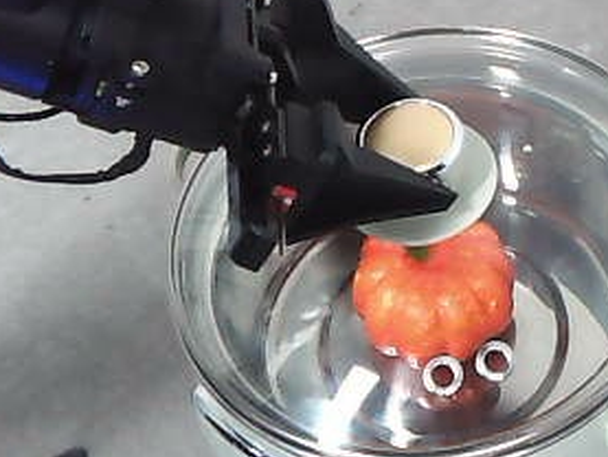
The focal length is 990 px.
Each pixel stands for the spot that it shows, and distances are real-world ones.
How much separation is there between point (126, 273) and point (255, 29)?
1.006ft

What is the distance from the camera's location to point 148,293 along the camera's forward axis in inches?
25.25

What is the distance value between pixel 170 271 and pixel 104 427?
0.156 metres

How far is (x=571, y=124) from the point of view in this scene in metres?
0.483

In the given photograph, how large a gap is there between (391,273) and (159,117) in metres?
0.152

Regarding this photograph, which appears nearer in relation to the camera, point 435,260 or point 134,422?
point 435,260

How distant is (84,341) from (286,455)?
252mm

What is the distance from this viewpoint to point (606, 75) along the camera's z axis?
479 mm

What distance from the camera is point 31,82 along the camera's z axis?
1.169 ft

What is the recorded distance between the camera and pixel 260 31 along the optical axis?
38.7 centimetres

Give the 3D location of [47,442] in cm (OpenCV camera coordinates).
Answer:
(-14.5, 12.3, 58.9)

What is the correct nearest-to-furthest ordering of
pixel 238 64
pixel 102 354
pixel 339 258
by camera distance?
1. pixel 238 64
2. pixel 339 258
3. pixel 102 354

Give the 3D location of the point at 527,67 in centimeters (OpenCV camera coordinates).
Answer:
(11.3, -8.2, 49.6)

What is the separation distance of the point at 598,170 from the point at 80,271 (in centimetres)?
34.5

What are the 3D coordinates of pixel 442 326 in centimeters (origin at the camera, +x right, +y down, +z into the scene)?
(6.5, 4.7, 46.6)

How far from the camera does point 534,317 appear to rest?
0.538m

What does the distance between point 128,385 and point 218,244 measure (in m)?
0.146

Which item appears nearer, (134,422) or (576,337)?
(576,337)

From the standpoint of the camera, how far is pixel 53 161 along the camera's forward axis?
72.9 centimetres

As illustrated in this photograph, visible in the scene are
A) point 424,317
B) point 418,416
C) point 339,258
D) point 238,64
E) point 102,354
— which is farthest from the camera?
point 102,354

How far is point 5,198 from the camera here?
0.715 meters

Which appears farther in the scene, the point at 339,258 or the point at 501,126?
the point at 339,258

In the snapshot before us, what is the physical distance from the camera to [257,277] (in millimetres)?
539
